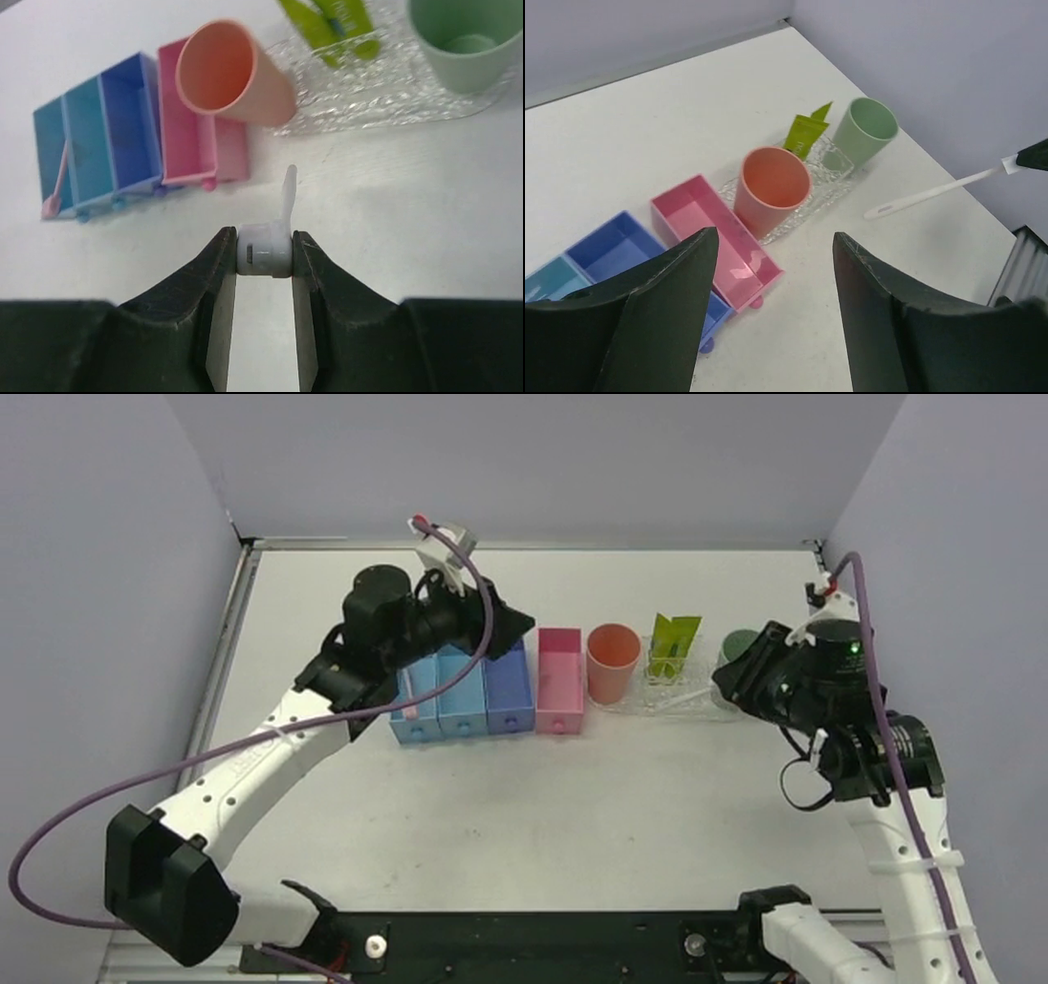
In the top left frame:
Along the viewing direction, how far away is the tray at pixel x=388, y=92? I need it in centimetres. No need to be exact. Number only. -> 39
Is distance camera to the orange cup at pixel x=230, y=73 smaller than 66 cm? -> yes
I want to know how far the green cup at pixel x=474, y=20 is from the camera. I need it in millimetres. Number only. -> 332
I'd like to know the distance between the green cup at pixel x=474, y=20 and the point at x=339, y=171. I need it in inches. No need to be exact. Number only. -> 8
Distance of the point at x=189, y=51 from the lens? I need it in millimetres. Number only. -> 360
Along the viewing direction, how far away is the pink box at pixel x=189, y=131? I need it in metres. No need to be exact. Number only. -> 0.49
